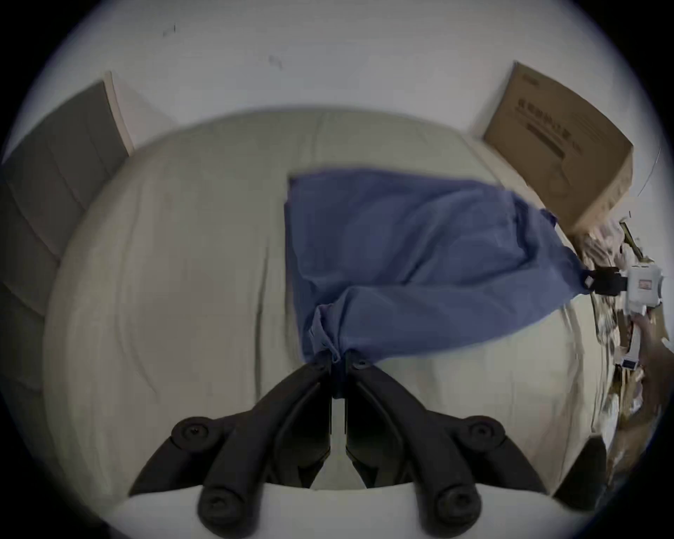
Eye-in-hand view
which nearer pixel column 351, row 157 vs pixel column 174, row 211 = pixel column 174, row 211
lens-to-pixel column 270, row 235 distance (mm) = 202
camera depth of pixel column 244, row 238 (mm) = 197
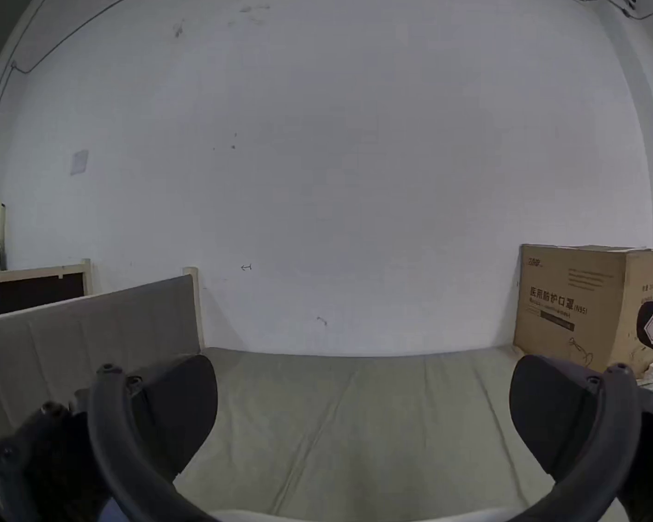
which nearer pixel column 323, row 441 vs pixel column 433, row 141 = pixel column 323, row 441
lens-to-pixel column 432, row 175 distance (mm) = 1018
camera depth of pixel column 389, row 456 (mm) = 515
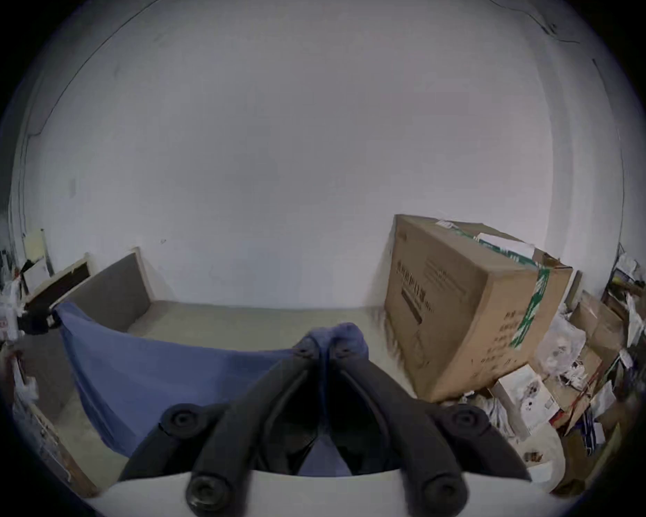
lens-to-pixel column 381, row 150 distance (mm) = 758
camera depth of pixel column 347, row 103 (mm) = 680
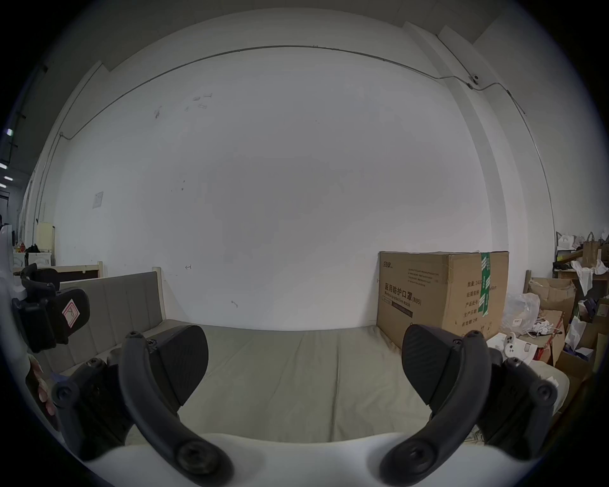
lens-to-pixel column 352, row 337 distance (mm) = 919
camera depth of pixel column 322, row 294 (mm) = 1077
